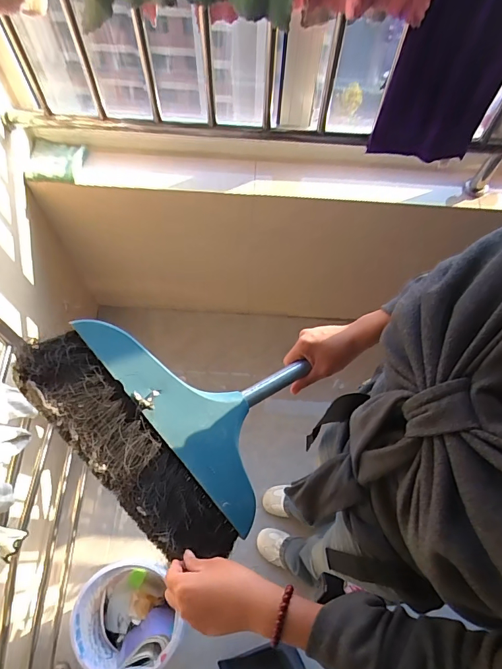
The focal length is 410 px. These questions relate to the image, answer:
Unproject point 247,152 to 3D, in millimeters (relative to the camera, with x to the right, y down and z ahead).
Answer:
(-11, -442, 1140)

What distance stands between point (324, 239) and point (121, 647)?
1247mm

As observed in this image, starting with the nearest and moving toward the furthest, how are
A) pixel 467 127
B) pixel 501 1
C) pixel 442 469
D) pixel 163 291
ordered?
pixel 442 469 → pixel 501 1 → pixel 467 127 → pixel 163 291

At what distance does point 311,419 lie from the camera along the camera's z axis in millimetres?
1367

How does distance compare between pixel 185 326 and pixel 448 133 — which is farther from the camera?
pixel 185 326

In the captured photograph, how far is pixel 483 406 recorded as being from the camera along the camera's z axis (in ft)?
0.784

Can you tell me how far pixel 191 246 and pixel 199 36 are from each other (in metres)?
0.536

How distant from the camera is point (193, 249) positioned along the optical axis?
134.1cm

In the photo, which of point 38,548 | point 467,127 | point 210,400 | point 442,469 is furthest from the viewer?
point 38,548

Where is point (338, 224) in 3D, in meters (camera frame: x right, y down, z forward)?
(0.239, -0.282, 1.193)

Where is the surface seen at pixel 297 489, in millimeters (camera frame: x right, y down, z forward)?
(61, 207, 506)

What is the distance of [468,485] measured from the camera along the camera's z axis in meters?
0.224

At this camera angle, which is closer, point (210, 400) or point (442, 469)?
point (442, 469)

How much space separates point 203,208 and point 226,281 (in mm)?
317

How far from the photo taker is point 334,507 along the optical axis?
43.7 centimetres

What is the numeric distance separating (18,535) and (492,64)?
1.292 m

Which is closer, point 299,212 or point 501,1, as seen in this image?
point 501,1

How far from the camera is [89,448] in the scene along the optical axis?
441mm

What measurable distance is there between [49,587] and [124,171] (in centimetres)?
121.7

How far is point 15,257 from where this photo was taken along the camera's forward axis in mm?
1069

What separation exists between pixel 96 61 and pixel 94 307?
0.757 metres

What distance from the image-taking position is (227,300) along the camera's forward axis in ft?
5.038

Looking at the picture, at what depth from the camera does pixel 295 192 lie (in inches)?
44.98
